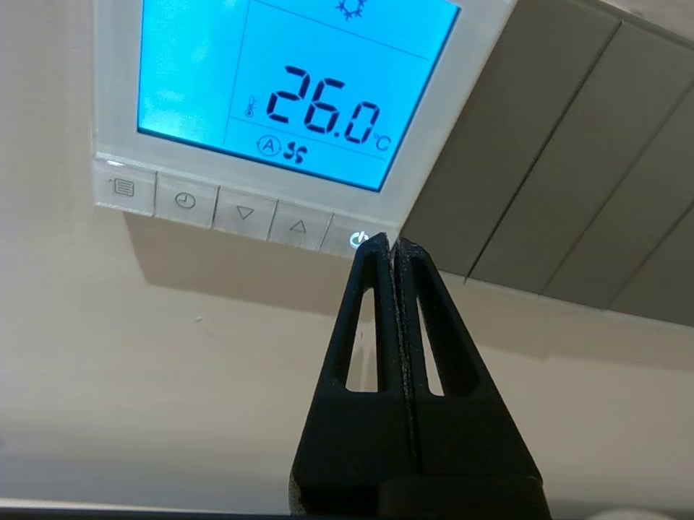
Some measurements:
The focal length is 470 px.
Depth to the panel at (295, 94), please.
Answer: 11.5cm
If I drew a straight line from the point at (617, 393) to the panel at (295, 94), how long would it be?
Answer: 22.0cm
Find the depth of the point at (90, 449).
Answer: 24.2cm
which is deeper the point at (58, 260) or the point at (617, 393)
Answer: The point at (617, 393)
